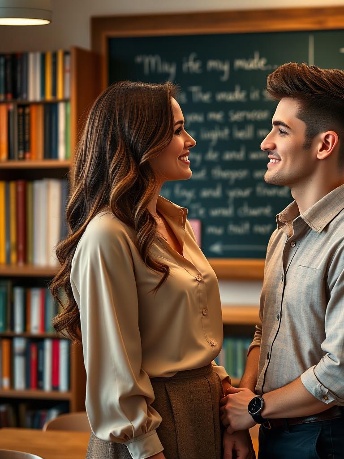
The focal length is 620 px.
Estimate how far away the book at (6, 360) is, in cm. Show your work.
Edge pixels: (5, 338), (5, 389)
Real size: about 27.7 cm
Size in the image = 389 - 338 = 51 px
Distance from the camera = focal length * real size / size in the image = 620 * 27.7 / 51 = 336.7 cm
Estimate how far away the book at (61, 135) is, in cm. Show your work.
Edge pixels: (62, 102), (61, 160)
Real size: about 30.7 cm
Size in the image = sqrt((62 - 61)^2 + (160 - 102)^2) = 58 px
Distance from the camera = focal length * real size / size in the image = 620 * 30.7 / 58 = 328.2 cm
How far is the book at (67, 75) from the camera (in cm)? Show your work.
Edge pixels: (67, 51), (66, 98)
Real size: about 24.6 cm
Size in the image = sqrt((67 - 66)^2 + (98 - 51)^2) = 47 px
Distance from the camera = focal length * real size / size in the image = 620 * 24.6 / 47 = 324.5 cm
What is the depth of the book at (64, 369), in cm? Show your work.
Edge pixels: (64, 339), (64, 391)
Real size: about 27.7 cm
Size in the image = 391 - 339 = 52 px
Distance from the camera = focal length * real size / size in the image = 620 * 27.7 / 52 = 330.3 cm
